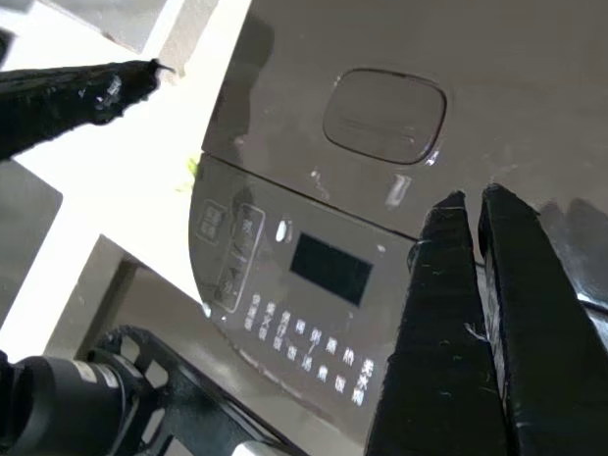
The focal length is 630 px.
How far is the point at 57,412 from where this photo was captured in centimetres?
54.3

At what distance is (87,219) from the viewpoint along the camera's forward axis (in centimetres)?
81.2

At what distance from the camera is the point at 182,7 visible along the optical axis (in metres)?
0.75

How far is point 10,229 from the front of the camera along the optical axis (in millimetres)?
1251

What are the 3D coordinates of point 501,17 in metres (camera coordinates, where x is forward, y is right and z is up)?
(0.208, 0.067, 0.072)

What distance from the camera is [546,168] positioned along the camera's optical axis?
18.5 cm

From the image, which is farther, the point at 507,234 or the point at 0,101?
the point at 0,101

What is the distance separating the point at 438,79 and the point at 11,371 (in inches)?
17.45

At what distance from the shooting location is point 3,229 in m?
1.27

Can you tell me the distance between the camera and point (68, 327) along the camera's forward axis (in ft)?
2.72

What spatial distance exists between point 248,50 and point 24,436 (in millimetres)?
372

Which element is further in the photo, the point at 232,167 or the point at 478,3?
the point at 232,167

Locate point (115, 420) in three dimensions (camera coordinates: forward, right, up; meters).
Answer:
(0.577, -0.155, -0.163)

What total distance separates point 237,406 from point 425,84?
1.307 ft

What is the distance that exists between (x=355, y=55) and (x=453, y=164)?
2.88 inches

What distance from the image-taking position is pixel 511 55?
0.20 metres

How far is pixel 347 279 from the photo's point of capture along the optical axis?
238mm

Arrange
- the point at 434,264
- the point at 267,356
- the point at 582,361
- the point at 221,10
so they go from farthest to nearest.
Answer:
the point at 221,10 → the point at 267,356 → the point at 434,264 → the point at 582,361

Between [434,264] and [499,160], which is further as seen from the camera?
[499,160]

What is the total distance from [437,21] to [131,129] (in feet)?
2.01

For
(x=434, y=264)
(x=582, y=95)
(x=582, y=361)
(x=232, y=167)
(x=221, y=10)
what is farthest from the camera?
(x=221, y=10)

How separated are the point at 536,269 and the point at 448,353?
0.081 ft

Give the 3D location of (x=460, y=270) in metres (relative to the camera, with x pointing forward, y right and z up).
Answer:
(0.103, 0.026, -0.007)
